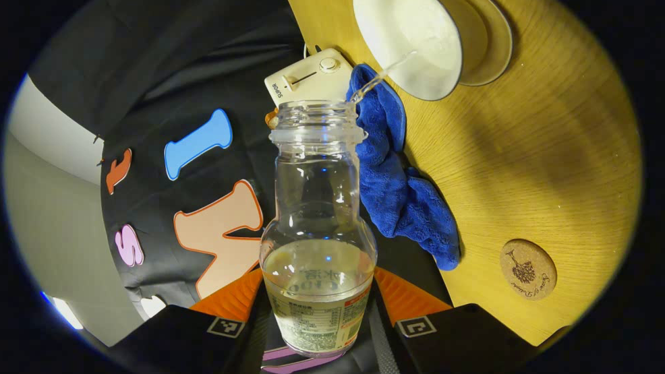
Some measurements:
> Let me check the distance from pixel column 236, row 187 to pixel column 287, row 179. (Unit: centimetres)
48.3 cm
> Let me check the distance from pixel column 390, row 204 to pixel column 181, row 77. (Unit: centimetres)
61.9 cm
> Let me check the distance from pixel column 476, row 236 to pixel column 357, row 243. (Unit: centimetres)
22.8 cm
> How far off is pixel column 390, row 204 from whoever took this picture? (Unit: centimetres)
28.9 cm
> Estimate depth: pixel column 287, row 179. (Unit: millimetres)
85 mm
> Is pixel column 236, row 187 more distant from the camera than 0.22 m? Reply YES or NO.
YES
